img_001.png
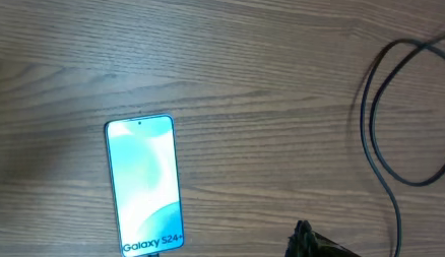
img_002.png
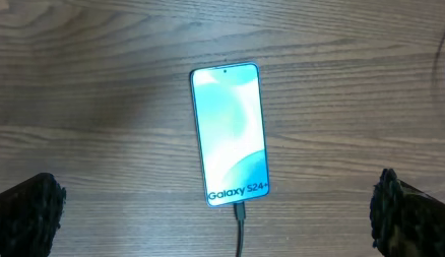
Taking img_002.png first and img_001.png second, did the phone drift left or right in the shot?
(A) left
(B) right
(A)
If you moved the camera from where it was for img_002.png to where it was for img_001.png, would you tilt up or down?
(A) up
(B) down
(A)
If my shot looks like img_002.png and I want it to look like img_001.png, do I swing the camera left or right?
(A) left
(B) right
(B)
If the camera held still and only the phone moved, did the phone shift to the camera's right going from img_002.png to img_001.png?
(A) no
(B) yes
(A)
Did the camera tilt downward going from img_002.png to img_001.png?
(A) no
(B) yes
(A)
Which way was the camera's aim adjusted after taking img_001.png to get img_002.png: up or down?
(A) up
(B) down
(B)
